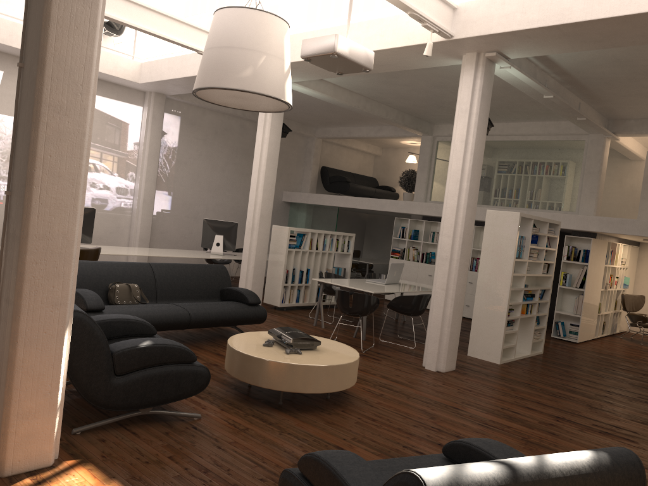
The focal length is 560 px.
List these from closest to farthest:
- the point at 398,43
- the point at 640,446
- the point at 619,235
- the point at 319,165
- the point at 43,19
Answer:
the point at 43,19, the point at 640,446, the point at 398,43, the point at 619,235, the point at 319,165

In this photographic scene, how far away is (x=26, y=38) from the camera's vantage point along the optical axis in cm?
413

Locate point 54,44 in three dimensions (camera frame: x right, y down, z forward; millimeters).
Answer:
(-1921, -1415, 4003)

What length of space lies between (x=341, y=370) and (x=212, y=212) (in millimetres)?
11746

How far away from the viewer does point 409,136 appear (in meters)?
17.1

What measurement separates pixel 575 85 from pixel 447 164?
18.6 ft

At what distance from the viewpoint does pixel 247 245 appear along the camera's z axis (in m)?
12.0

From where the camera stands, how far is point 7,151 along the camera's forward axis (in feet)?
42.1

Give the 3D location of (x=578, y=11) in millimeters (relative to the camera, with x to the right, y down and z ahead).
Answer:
(3167, -2884, 6978)

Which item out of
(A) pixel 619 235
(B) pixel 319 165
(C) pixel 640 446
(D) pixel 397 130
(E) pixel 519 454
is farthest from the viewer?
(B) pixel 319 165

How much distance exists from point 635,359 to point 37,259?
39.5 feet

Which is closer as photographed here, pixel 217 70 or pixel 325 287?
pixel 217 70

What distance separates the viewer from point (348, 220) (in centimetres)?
2210

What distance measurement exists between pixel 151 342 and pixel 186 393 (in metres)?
0.63

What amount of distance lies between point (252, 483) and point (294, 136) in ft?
52.4

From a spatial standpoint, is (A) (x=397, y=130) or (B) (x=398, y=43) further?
(A) (x=397, y=130)

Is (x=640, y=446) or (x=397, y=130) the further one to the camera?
(x=397, y=130)

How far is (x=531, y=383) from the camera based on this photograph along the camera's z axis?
8.84 metres

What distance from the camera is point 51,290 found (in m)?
4.19

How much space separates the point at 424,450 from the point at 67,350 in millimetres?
3447

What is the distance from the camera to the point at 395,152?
22.2 metres

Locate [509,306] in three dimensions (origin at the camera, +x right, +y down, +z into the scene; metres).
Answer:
(3.35, 1.15, 10.11)

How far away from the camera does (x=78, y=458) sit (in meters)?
4.53
